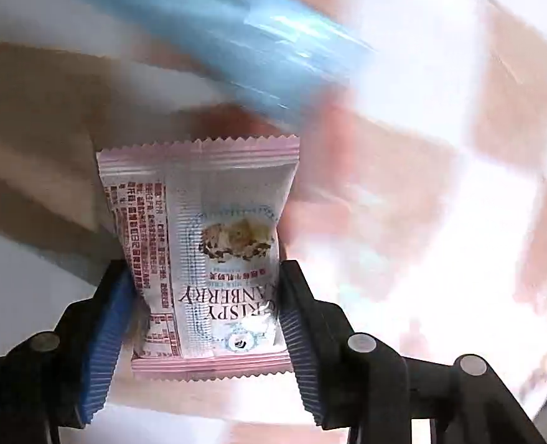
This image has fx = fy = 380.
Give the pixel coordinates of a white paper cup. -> I don't see any white paper cup in this image.
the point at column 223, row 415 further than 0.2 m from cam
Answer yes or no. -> no
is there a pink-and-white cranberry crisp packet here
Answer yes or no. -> yes
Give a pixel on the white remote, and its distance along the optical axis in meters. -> This image doesn't seem to have a white remote in it.
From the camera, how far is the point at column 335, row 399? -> Maybe 0.070 m.
